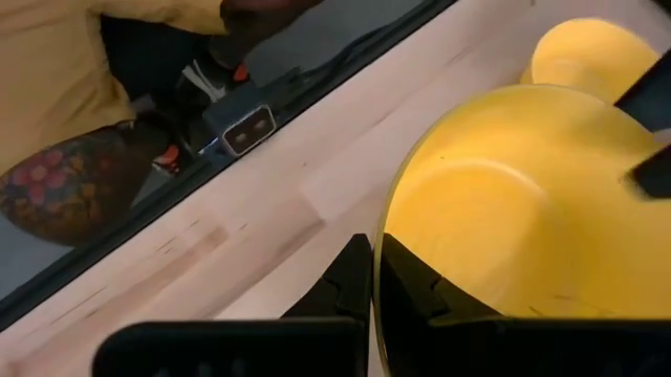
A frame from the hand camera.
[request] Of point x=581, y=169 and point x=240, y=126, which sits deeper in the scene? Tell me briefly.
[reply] Point x=240, y=126 is more distant.
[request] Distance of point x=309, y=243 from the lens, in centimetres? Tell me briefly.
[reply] Roughly 28.8cm from the viewpoint.
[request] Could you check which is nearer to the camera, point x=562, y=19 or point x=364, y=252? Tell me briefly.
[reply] Point x=364, y=252 is nearer.
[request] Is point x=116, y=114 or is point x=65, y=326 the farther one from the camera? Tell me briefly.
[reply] Point x=116, y=114 is more distant.
